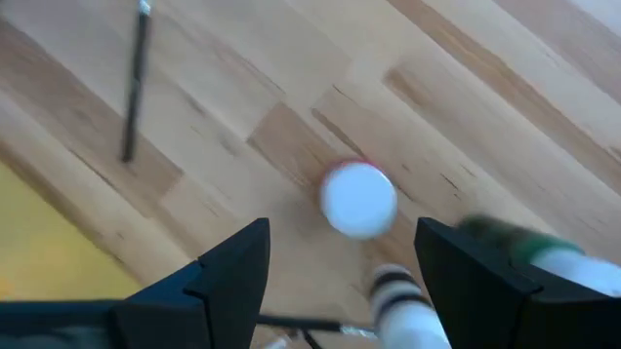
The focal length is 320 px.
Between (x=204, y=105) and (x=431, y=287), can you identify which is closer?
(x=431, y=287)

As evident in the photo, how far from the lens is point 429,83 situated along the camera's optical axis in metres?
0.21

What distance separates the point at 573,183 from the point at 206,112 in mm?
256

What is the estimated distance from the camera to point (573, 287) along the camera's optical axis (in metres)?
0.06

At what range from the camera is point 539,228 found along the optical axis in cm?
20.8

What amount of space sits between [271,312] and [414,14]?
230 millimetres

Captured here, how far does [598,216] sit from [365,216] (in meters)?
0.20

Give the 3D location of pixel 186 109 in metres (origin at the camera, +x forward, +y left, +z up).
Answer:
(0.226, 0.088, 0.046)

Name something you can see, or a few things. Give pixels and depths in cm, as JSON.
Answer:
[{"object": "white-capped bottle", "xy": [358, 199], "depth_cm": 11.6}]

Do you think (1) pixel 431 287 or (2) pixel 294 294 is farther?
(2) pixel 294 294

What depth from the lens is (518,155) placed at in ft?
0.68

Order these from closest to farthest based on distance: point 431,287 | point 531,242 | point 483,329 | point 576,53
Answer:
1. point 483,329
2. point 431,287
3. point 531,242
4. point 576,53

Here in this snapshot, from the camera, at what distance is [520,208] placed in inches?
8.23

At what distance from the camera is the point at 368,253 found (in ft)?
0.71

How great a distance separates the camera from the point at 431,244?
0.09 metres

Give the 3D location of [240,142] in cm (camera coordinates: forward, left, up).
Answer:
(22.3, 4.9, 2.2)

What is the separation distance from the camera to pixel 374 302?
0.588ft

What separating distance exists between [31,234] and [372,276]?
0.25m
